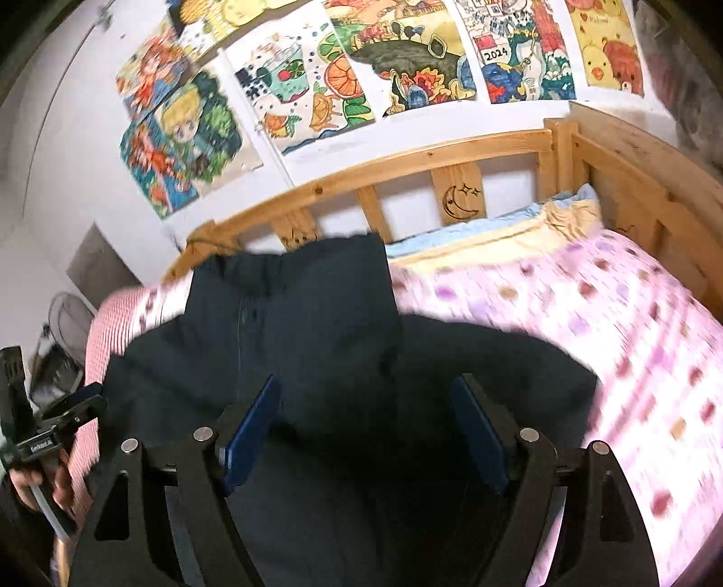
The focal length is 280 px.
Depth estimate for the spot at pixel (495, 440), please. [inches] Digits only. 3
Depth estimate for the spot at pixel (264, 312), please. [inches] Digits only. 10
Depth estimate for the spot at pixel (573, 309), please. [inches] Digits only. 8
Depth estimate for the spot at pixel (302, 393), please. [inches] Digits only. 8
